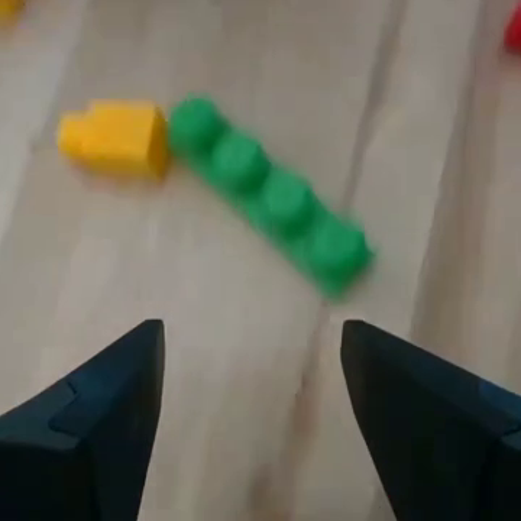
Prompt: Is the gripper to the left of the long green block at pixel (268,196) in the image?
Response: Yes.

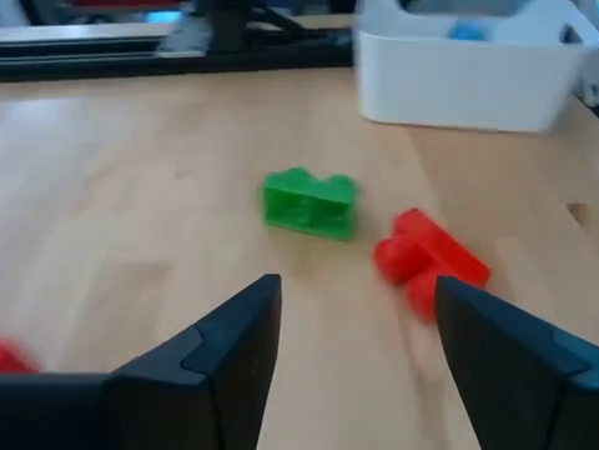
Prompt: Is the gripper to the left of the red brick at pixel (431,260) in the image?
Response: Yes.

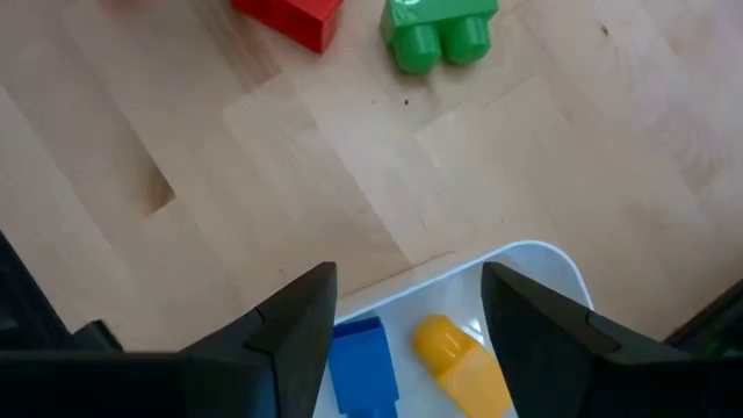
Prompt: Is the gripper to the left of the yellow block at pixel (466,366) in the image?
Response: Yes.

